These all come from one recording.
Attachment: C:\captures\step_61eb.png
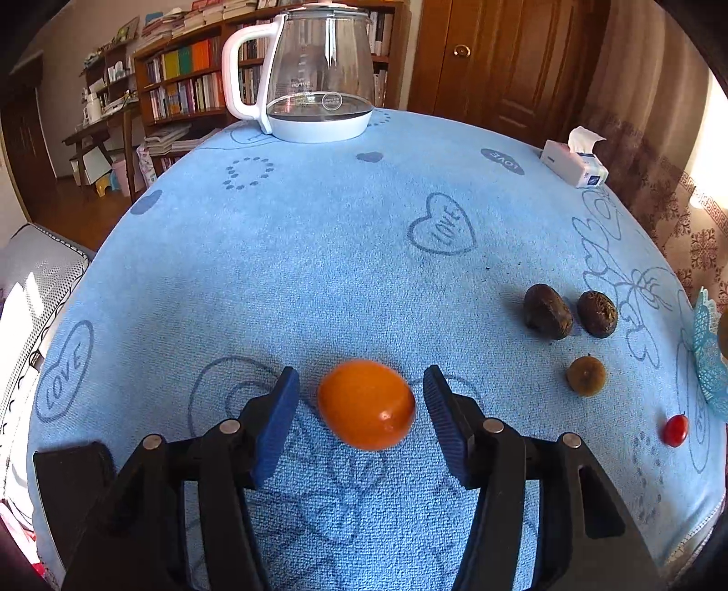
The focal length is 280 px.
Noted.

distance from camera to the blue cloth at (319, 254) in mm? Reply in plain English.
Along the camera's viewing axis, the blue cloth at (319, 254) is 179 millimeters out.
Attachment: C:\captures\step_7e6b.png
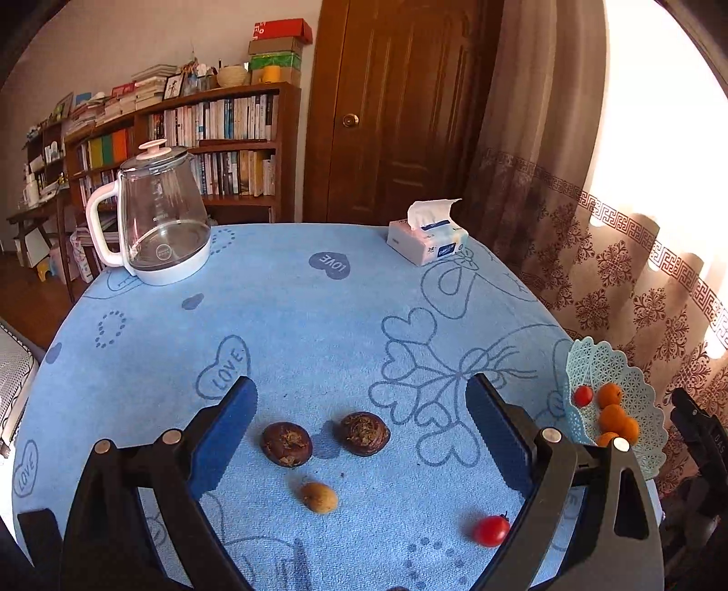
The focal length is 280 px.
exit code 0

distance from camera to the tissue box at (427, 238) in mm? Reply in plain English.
Seen from the camera, the tissue box at (427, 238) lies at a depth of 439 millimeters.
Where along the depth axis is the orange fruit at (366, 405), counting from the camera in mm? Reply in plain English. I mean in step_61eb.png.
From the lens, the orange fruit at (366, 405) is about 98 millimeters away.
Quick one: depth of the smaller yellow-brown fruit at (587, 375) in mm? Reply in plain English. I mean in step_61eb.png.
Along the camera's viewing axis, the smaller yellow-brown fruit at (587, 375) is 122 millimeters out.
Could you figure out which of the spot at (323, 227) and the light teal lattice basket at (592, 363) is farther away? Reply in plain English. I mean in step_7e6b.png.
Between the spot at (323, 227) and the light teal lattice basket at (592, 363), the more distant from the lens is the spot at (323, 227).
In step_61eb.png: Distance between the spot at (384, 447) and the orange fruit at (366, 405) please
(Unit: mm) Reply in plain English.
The segment joining the spot at (384, 447) and the orange fruit at (366, 405) has a length of 22 millimeters.
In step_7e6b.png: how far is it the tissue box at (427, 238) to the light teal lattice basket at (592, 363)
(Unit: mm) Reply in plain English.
A straight line from the tissue box at (427, 238) to the light teal lattice basket at (592, 363) would be 323 millimeters long.
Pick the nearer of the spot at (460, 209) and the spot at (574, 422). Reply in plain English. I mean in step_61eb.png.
Looking at the spot at (460, 209) and the spot at (574, 422), the camera sits closer to the spot at (574, 422).
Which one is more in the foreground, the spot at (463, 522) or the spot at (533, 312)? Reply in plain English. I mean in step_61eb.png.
In the depth comparison of the spot at (463, 522) and the spot at (533, 312), the closer one is the spot at (463, 522).
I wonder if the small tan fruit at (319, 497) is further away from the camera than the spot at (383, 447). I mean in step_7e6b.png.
no
